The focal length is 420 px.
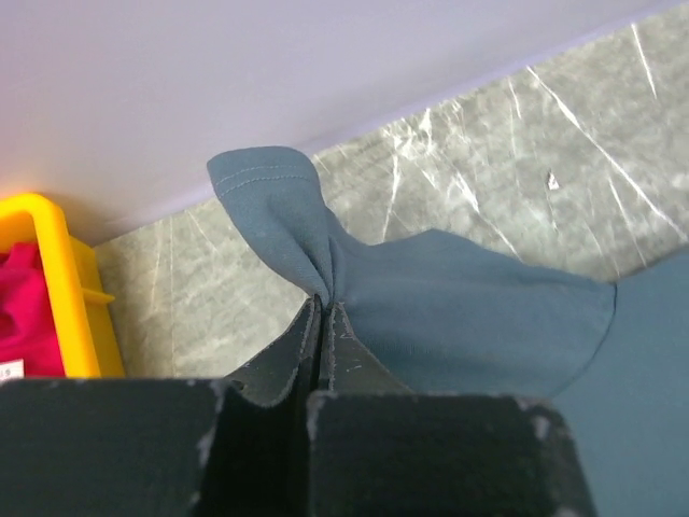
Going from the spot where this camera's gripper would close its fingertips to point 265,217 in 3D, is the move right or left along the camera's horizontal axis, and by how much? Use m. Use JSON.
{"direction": "left", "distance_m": 0.023}

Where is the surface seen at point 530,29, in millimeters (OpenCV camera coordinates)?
(128, -158, 285)

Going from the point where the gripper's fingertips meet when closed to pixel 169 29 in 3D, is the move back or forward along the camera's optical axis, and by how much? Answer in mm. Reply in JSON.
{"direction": "forward", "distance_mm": 32}

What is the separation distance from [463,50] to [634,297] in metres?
0.197

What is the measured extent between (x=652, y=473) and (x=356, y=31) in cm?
30.4

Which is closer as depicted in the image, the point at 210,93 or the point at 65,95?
the point at 65,95

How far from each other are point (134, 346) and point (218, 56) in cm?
19.1

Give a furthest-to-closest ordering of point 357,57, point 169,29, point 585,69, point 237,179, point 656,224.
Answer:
point 585,69, point 656,224, point 357,57, point 169,29, point 237,179

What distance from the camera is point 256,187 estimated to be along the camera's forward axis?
16.0 centimetres

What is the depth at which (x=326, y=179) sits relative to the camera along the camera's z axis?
0.305 m

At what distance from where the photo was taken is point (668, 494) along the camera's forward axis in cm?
24.1

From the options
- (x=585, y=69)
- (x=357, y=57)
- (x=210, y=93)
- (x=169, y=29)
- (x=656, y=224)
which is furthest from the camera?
(x=585, y=69)

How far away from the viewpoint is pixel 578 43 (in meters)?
0.322

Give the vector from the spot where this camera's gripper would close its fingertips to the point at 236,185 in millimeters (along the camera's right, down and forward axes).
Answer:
(-35, -46, 11)

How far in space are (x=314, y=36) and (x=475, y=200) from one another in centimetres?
15.2

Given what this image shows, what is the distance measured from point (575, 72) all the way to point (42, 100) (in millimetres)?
346

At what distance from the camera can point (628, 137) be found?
0.302m

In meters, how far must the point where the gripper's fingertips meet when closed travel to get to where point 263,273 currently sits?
0.148

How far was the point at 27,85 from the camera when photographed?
0.180 meters

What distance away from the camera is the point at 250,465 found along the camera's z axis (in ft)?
0.161

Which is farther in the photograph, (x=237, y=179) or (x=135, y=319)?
(x=135, y=319)

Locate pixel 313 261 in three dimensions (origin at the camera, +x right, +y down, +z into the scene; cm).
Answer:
(-1.1, 0.0, 15.6)

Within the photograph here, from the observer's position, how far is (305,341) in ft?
0.338

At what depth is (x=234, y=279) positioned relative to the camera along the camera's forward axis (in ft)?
0.948

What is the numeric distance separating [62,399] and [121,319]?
285 millimetres

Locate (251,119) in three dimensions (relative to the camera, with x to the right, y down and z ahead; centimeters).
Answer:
(-5.6, -8.7, 25.8)

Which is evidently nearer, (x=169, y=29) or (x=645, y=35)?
(x=169, y=29)
